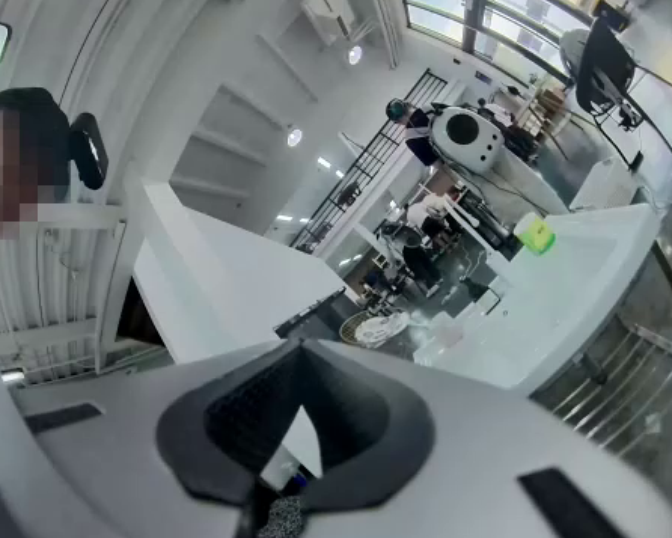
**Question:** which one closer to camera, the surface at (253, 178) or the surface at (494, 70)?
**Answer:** surface at (494, 70)

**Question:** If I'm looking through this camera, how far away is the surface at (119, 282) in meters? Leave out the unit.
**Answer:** 1.65

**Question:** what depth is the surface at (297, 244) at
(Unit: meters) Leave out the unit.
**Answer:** 7.89

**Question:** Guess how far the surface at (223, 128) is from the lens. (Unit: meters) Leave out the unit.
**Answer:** 4.69

